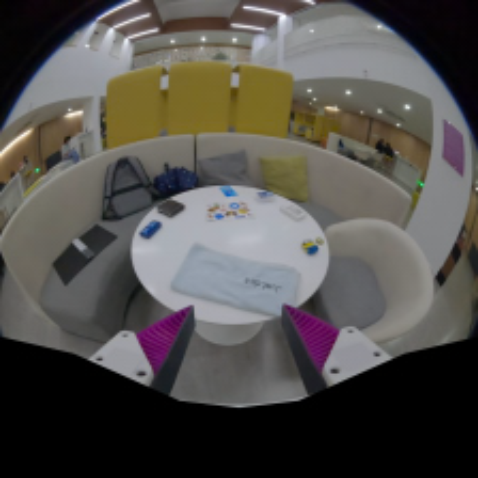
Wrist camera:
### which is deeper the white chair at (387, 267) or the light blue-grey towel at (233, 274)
The white chair.

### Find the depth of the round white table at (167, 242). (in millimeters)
684 mm.

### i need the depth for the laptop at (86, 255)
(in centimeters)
84 cm.

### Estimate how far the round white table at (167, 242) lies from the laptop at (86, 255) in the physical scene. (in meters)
0.68 m.

